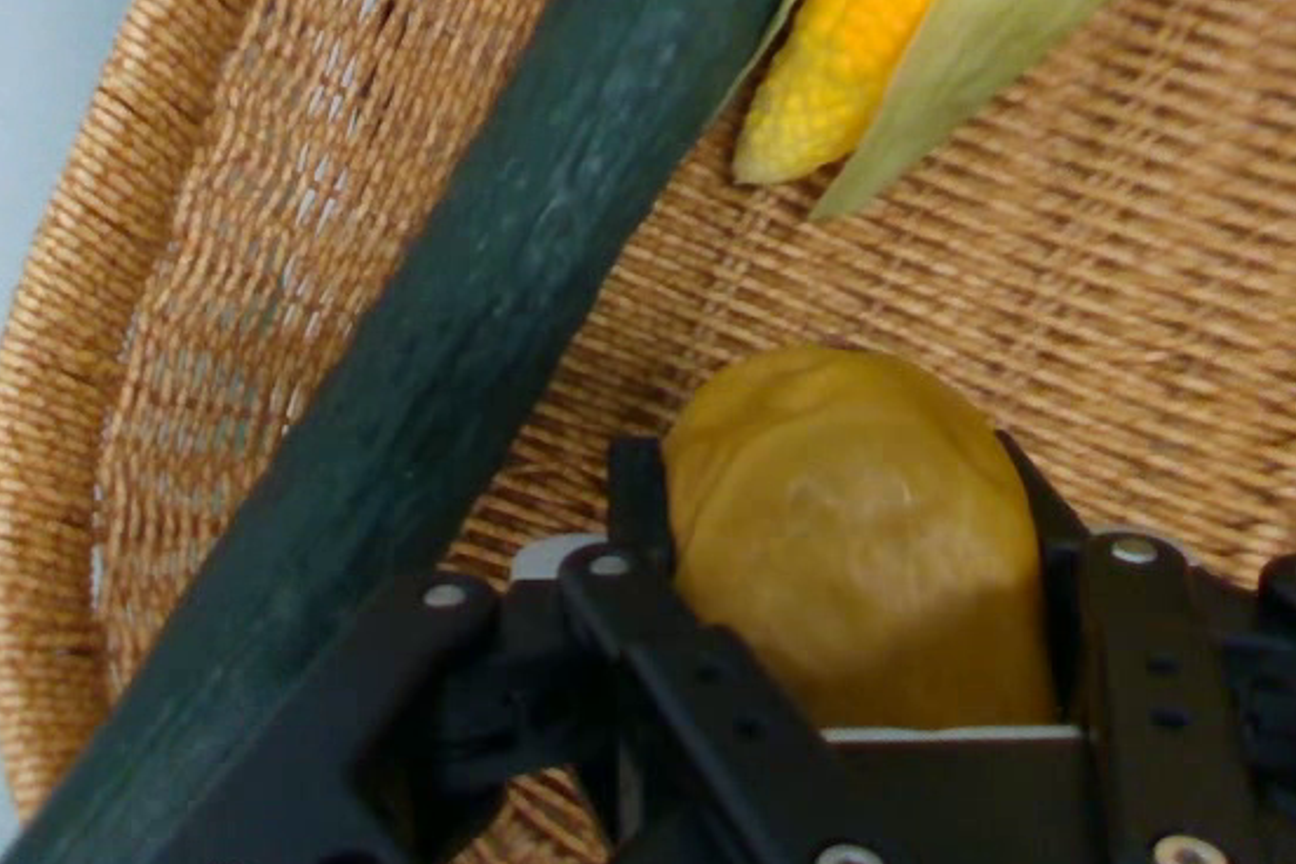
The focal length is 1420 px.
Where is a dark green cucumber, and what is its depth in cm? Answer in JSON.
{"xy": [513, 301], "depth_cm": 24.3}
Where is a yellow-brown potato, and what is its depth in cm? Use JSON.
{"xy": [858, 534], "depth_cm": 15.4}
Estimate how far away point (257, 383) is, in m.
0.291
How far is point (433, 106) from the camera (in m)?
0.300
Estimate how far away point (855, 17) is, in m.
0.248
